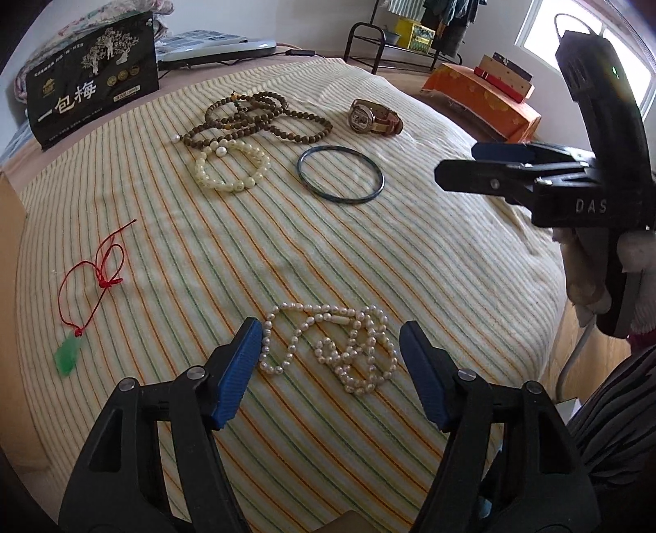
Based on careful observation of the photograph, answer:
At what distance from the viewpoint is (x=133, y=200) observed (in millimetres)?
142

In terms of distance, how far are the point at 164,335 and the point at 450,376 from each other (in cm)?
12.8

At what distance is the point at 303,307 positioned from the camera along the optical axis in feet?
0.42

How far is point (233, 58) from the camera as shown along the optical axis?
0.33 metres

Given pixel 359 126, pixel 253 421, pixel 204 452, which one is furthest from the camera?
pixel 359 126

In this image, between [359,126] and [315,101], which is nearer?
[359,126]

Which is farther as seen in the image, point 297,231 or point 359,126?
point 359,126

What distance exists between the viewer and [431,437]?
99mm

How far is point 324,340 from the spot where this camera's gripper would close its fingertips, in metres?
0.01

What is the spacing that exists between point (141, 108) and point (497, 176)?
376mm

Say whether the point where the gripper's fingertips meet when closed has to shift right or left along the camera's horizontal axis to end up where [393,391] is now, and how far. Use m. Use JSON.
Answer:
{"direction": "right", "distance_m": 0.033}

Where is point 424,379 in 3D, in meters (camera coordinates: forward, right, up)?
(0.079, 0.035, -0.044)

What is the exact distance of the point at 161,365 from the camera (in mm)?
96

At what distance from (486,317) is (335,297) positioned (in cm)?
10.5

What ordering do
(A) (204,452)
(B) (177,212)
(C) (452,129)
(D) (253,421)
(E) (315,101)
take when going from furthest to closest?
(C) (452,129), (E) (315,101), (B) (177,212), (D) (253,421), (A) (204,452)

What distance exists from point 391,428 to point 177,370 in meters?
0.11

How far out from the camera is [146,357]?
0.10 m

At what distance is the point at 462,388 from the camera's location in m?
0.06

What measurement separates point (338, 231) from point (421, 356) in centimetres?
9.6

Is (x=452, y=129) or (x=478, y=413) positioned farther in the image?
(x=452, y=129)

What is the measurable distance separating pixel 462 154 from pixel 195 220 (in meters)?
0.29

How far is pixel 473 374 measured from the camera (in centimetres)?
6.9

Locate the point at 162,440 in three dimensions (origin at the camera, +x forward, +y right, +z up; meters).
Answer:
(0.076, -0.078, -0.086)

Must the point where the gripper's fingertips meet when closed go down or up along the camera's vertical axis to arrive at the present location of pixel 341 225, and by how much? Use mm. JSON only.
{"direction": "up", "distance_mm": 56}

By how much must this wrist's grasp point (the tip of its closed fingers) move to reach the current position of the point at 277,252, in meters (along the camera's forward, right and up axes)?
(0.012, -0.029, 0.038)

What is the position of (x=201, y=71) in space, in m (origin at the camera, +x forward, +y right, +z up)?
(0.306, -0.221, 0.323)

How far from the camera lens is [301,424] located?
9.7cm
